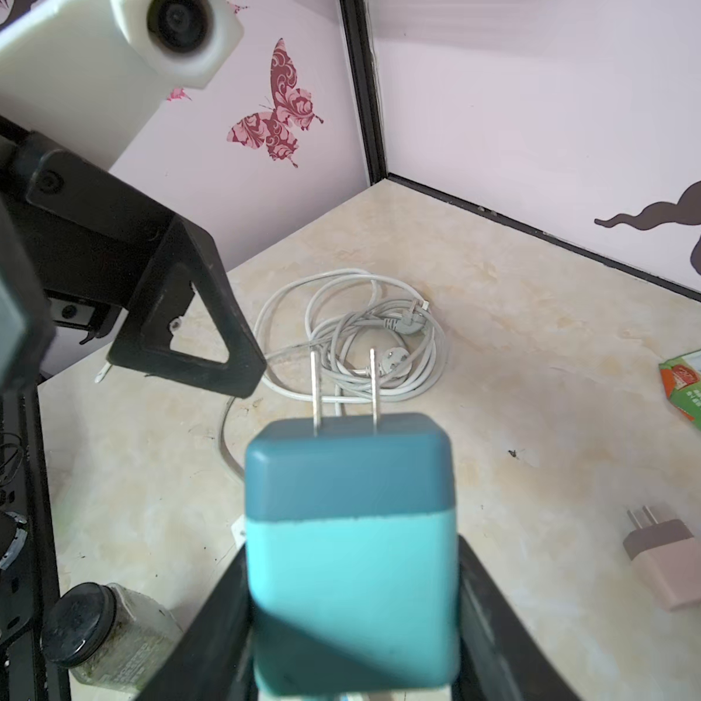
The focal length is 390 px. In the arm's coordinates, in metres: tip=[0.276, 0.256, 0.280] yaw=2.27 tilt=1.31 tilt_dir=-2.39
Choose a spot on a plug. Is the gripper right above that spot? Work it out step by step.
Plug: at (350, 547)
Where the gripper would land: (350, 557)
Gap right in the picture ≈ 0.005 m
Gap up in the picture ≈ -0.007 m (measured in the arm's xy plane; from this camera angle, the point appears above the landing spot)
Picture right, in the arm's axes = (cos(yaw), sin(yaw)) = (cos(2.27), sin(2.27)) = (-0.644, 0.765)
Picture up, in the arm's axes = (-sin(yaw), cos(yaw)) = (-0.765, -0.644)
Move = gap right · picture right + gap up · picture up = 0.005 · (-0.644, 0.765) + (-0.007) · (-0.765, -0.644) = (0.002, 0.008) m
Goal = tip + move = (0.276, 0.256) + (0.002, 0.008) = (0.278, 0.264) m
Distance to move = √(0.002² + 0.008²) = 0.008 m
Lined up (within 0.02 m)? 0.008 < 0.02, so yes
